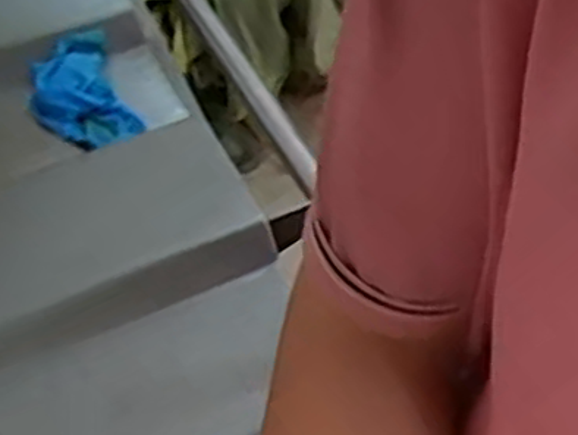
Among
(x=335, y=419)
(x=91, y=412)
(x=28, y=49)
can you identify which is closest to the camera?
(x=335, y=419)

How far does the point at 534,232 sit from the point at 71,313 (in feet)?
1.33

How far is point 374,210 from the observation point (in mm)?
321

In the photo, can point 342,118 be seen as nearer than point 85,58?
Yes

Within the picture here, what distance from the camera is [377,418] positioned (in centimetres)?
36.3

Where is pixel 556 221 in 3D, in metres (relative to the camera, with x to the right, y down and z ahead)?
(0.077, 0.001, 0.256)

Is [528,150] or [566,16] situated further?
[528,150]

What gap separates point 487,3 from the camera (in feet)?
0.78

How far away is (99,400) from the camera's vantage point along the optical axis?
0.56m

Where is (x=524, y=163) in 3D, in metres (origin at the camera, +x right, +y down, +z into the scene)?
(0.067, -0.015, 0.255)

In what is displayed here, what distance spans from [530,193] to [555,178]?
0.040 feet

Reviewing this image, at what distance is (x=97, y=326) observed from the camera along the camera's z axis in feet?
2.00

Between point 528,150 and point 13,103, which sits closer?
point 528,150

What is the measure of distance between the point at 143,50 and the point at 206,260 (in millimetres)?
288

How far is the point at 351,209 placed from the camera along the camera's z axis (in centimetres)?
32.6

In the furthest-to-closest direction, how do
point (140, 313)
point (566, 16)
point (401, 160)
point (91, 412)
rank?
1. point (140, 313)
2. point (91, 412)
3. point (401, 160)
4. point (566, 16)

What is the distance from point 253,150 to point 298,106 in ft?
0.44

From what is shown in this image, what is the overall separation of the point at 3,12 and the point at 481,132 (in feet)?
2.81

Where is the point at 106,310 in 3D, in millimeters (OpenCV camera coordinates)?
(-121, 62, 609)

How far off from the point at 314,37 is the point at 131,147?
120.2 centimetres

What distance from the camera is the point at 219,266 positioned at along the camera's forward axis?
0.63m

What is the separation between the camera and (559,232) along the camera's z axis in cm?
25.7

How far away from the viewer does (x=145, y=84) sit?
787 millimetres
